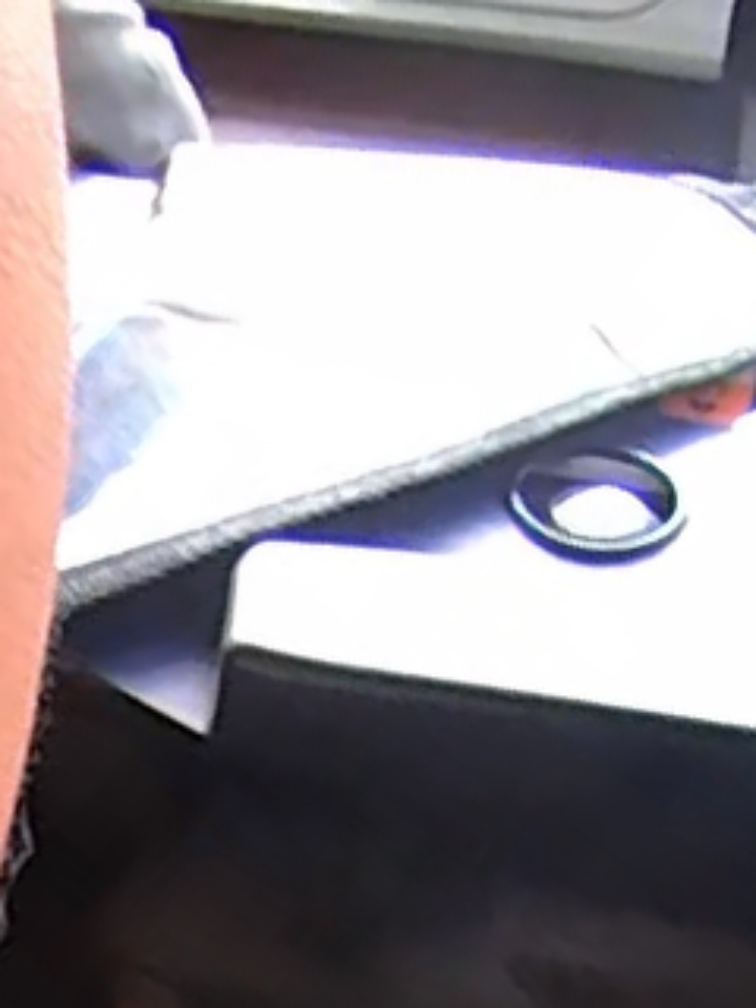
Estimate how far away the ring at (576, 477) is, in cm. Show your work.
Opposite edges: (506, 506), (684, 506)
True size: about 5.1 cm
Size in the image = 684 - 506 = 178 px
Focal length: about 1750 px
Depth = focal length * true size / size in the image = 1750 * 5.1 / 178 = 50.1 cm
